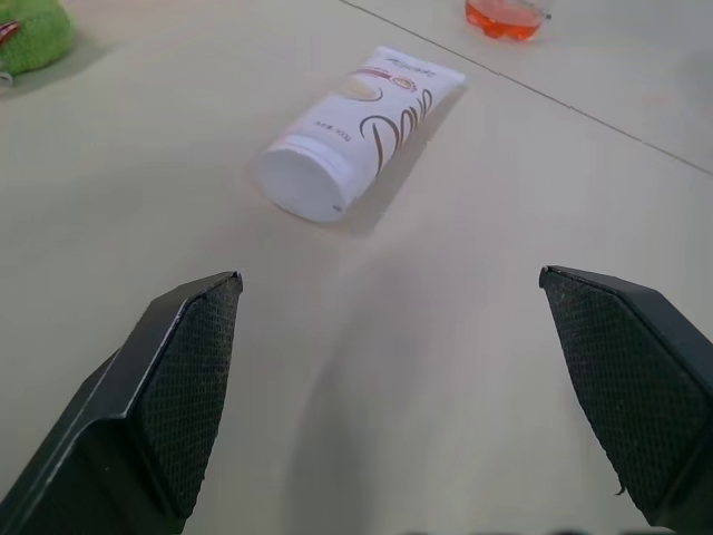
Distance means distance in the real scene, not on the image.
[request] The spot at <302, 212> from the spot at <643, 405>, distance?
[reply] 14.0 centimeters.
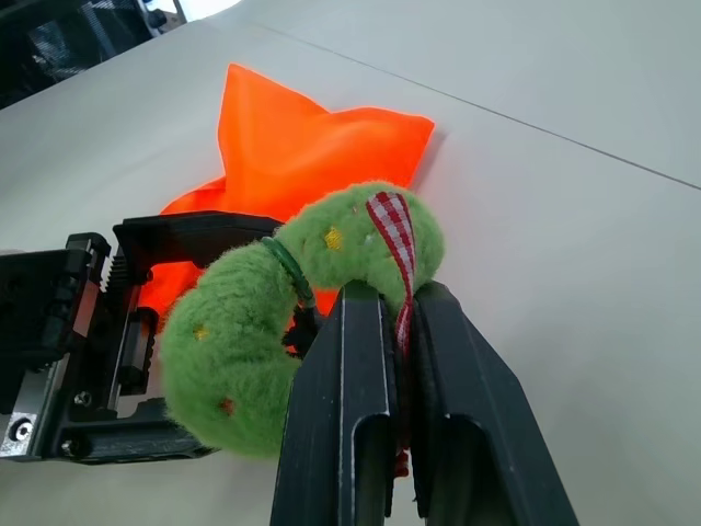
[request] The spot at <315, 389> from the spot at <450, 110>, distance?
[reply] 30.3 centimeters.
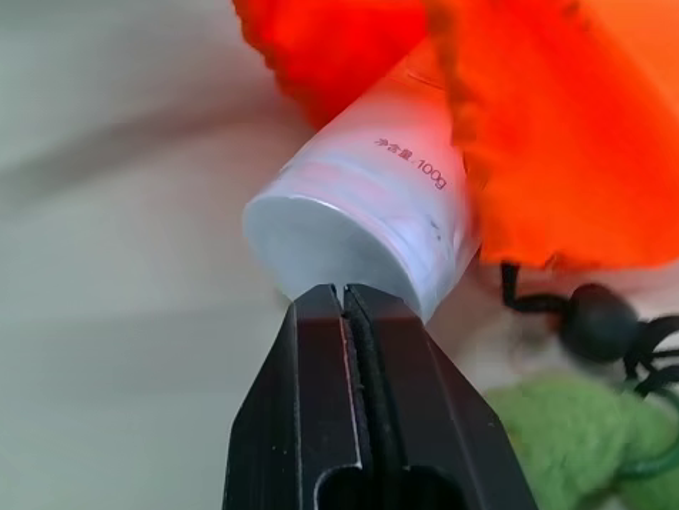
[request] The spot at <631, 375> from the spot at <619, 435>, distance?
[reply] 2.5 centimeters.
